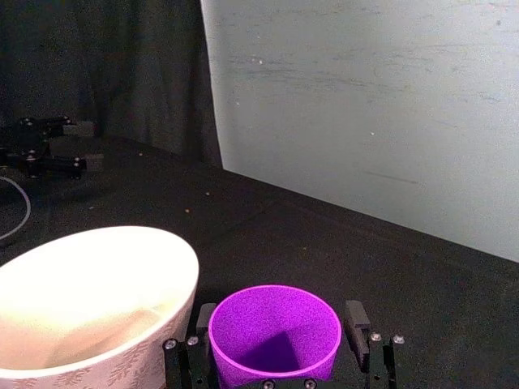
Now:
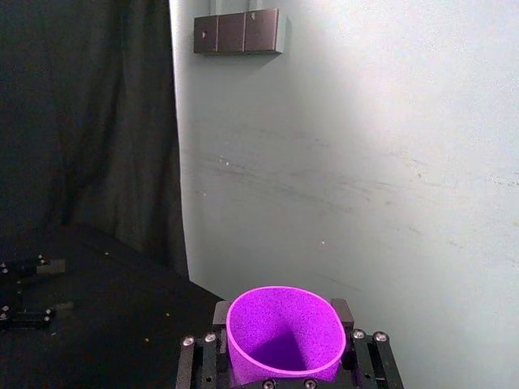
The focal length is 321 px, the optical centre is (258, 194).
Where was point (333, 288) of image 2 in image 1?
[385, 185]
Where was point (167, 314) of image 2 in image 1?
[207, 193]
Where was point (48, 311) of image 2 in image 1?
[77, 159]
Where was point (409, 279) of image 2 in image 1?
[477, 161]
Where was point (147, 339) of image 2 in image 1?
[187, 210]
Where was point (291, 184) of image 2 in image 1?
[334, 70]
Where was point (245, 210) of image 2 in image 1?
[282, 112]
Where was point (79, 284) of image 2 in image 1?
[114, 175]
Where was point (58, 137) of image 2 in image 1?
[80, 39]
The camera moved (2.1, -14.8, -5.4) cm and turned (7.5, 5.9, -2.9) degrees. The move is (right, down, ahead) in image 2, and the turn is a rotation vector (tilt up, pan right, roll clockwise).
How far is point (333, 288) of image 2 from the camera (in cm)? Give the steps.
Same point in image 1: (385, 185)
Lens distortion: small
With the camera's turn undone = (385, 185) rotated by (-7.5, -5.9, 2.9) degrees = (348, 232)
Shift in y = 232 - 288 = -56 px
Pixels from centre = 232 - 194 = 38 px
Depth = (focal length · move down - pixels from centre · move ahead) / shift = (321 · (-14.8) - 38 · (-5.4)) / (-56) = (-4750.8 - (-205.2)) / (-56) = -4545.6 / (-56) = 81.2 cm
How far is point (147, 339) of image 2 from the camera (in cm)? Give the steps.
Same point in image 1: (187, 210)
Lens distortion: small
With the camera's turn undone = (187, 210) rotated by (-7.5, -5.9, 2.9) degrees = (148, 249)
Shift in y = 249 - 339 = -90 px
Pixels from centre = 249 - 194 = 55 px
Depth = (focal length · move down - pixels from centre · move ahead) / shift = (321 · (-14.8) - 55 · (-5.4)) / (-90) = (-4750.8 - (-297)) / (-90) = -4453.8 / (-90) = 49.5 cm
